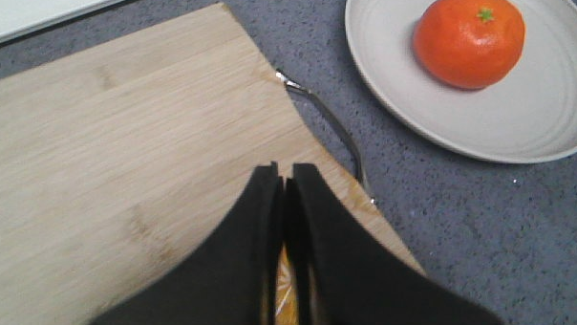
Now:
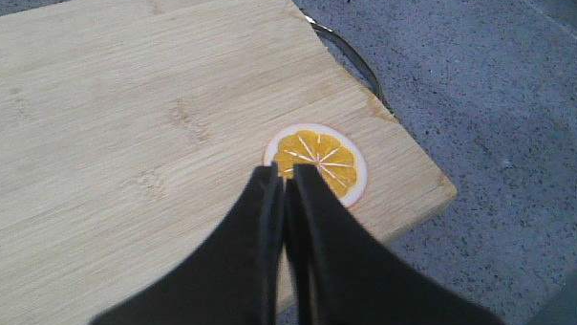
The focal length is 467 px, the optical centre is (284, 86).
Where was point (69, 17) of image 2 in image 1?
[7, 101]
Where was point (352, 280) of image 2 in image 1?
on the gripper
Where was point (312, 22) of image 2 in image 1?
[287, 83]
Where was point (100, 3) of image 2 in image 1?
[43, 78]
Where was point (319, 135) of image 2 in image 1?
hidden
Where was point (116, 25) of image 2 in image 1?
[62, 107]
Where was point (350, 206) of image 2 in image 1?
out of view
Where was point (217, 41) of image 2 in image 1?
[179, 120]
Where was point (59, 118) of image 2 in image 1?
[0, 244]
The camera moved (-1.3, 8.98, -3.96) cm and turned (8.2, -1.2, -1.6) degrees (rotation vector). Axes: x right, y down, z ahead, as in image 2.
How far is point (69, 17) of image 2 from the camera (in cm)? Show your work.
Match in image 1: (7, 101)
Lens distortion: small
With the camera's turn undone = (7, 101) rotated by (-8.2, 1.2, 1.6) degrees = (15, 160)
Disparity in y = 160 − 17 = 143 px
Pixels from centre = 160 − 86 = 74 px
Depth = (focal length × move down − pixels from centre × move ahead) / disparity = (467 × 8.98 − 74 × (-3.96)) / 143 = (4193.66 − (-293.04)) / 143 = 4486.7 / 143 = 31.4 cm
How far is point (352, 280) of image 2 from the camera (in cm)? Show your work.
Match in image 1: it moves with the camera, so can't triangulate
Depth ≈ 6.9 cm
